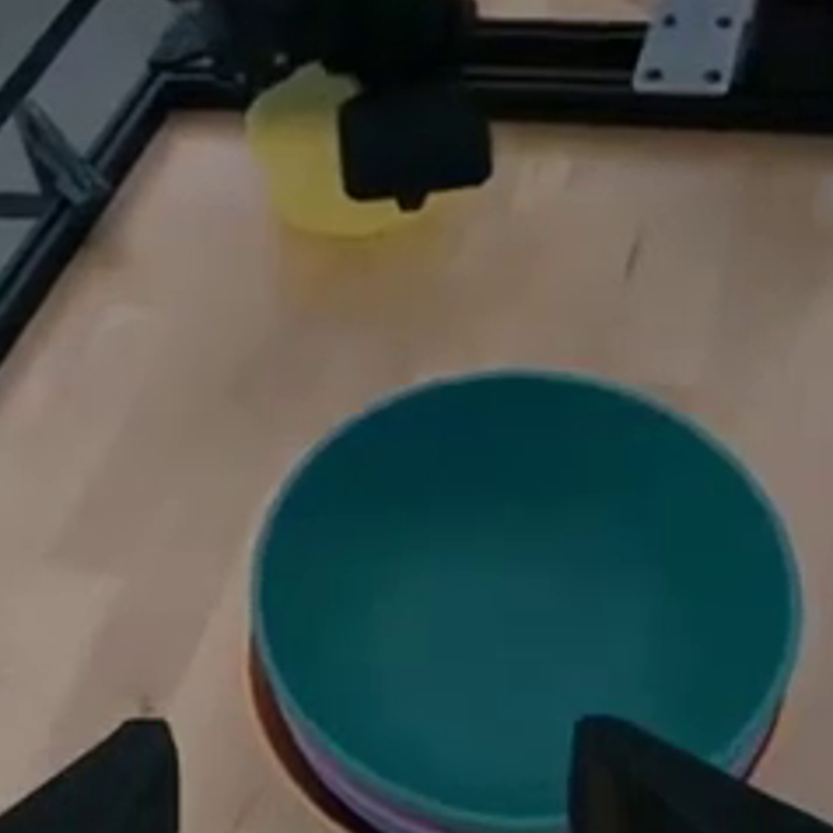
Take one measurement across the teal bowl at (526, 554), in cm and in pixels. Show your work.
Actual size ≈ 14.9 cm
Opposite edges: (274, 684), (773, 511)
Size in pixels = √((773 − 274)² + (684 − 511)²) = 528 px
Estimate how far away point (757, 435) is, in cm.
48.4
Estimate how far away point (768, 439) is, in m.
0.482
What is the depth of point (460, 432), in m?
0.364
